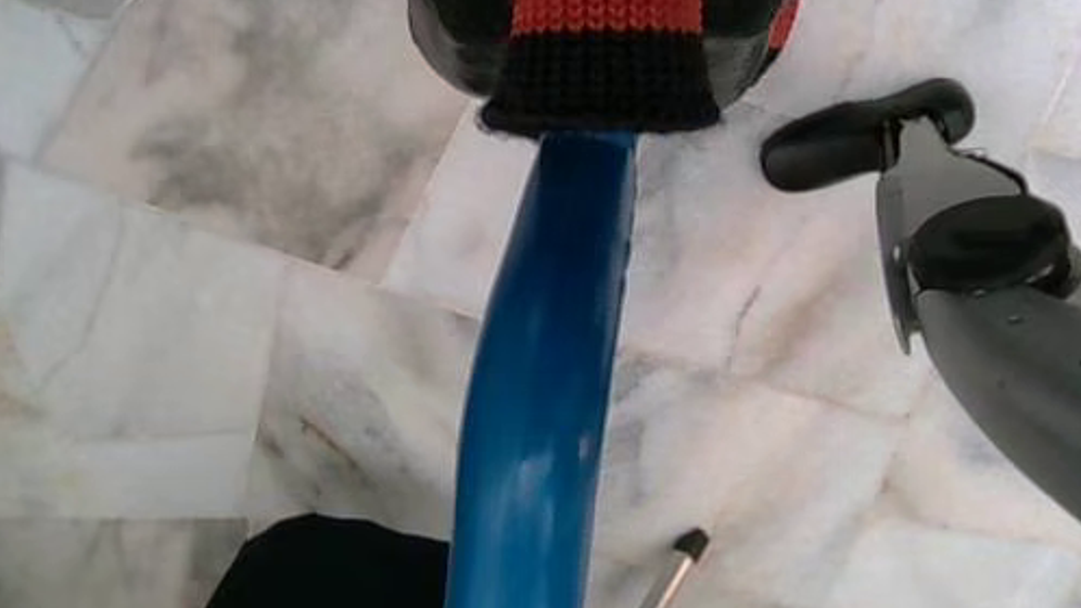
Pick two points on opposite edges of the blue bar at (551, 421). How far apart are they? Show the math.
Real size ≈ 1.2 cm
Edge pixels: (465, 410), (605, 428)
Size in the image = sqrt((605 - 465)^2 + (428 - 410)^2) = 141 px
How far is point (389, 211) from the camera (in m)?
0.834
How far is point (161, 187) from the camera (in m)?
0.847
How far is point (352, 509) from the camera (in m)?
0.949
